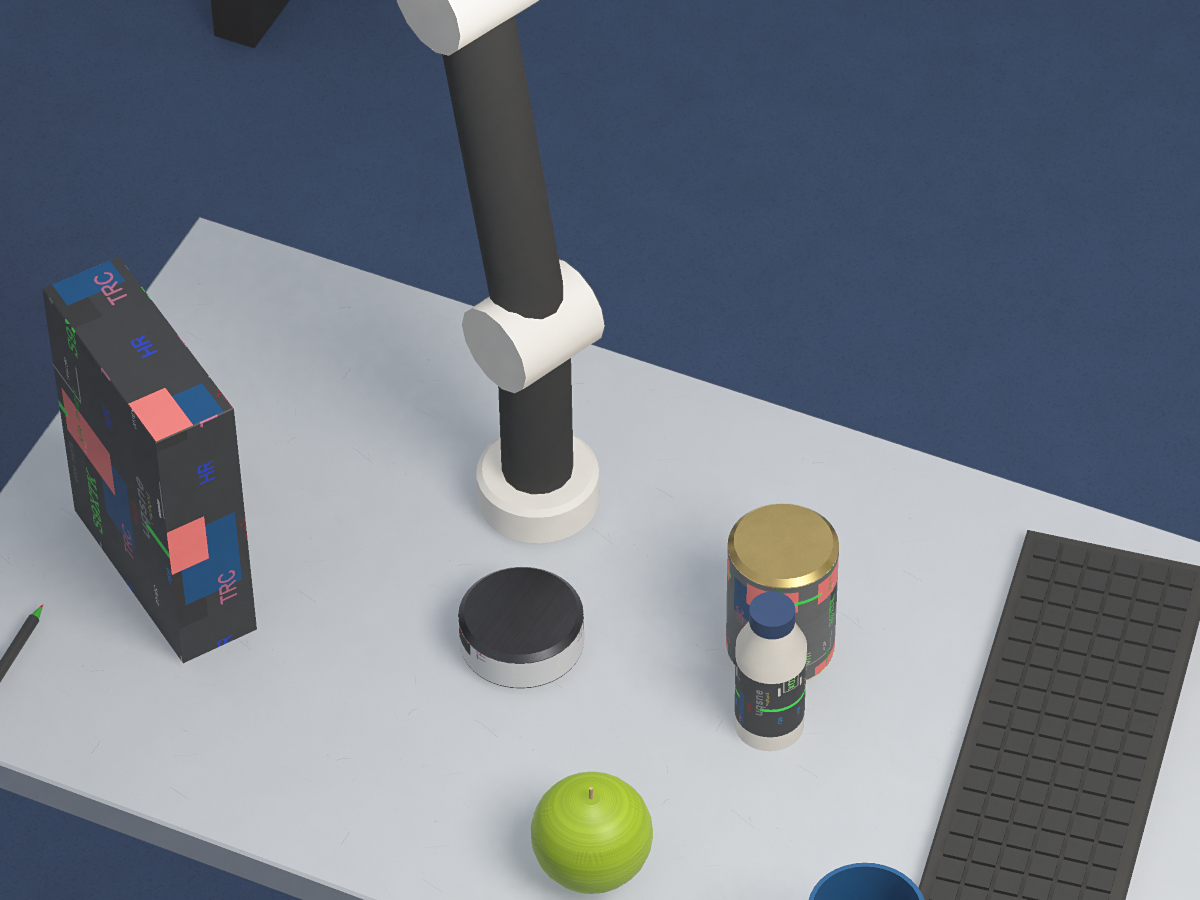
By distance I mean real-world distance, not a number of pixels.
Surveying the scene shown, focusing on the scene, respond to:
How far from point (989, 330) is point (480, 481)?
111.7 centimetres

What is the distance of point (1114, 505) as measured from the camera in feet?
13.179

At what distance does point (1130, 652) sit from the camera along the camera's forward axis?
305.5 centimetres

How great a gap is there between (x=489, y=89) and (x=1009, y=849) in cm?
59.7

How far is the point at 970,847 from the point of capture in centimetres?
294.8

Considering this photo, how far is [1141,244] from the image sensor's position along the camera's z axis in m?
4.234

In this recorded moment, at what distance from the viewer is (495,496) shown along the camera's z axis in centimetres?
313.2

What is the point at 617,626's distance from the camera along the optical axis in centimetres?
309.7

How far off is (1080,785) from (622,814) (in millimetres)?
313

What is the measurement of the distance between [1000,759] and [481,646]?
35.5 cm

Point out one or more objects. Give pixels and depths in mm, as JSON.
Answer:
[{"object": "bottle", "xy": [770, 675], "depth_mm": 2964}, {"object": "can", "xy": [788, 567], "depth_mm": 2987}]

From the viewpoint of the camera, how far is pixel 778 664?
296.0cm

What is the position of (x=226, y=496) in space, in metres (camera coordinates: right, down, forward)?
(-0.246, 0.031, 2.986)

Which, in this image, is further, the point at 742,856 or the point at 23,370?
the point at 23,370

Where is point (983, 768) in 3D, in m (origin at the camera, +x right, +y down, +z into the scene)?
(0.253, 0.210, 2.991)

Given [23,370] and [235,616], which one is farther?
[23,370]

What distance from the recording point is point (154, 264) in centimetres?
423.0
